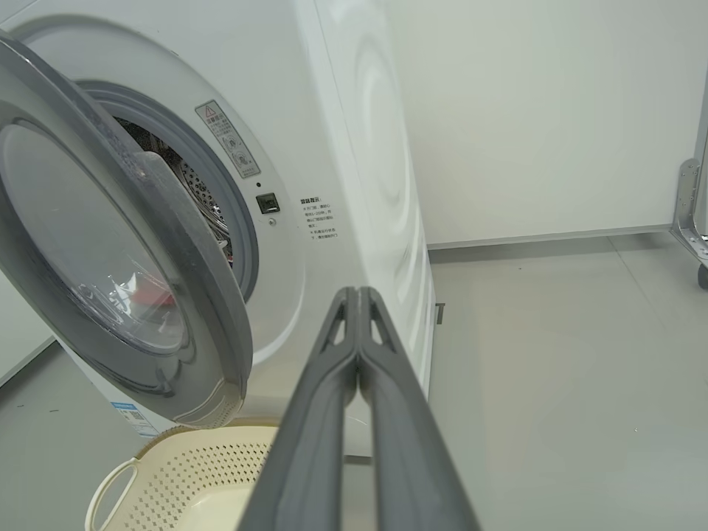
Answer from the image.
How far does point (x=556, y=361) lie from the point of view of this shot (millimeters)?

I'd say 684 mm.

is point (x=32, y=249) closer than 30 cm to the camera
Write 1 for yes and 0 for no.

0

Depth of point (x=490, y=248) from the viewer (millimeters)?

The depth is 1117 mm.

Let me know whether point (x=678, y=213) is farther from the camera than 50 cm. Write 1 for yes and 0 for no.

1

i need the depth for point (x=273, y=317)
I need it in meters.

Roughly 0.470 m.

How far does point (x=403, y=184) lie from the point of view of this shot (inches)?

Looks like 26.3 in.

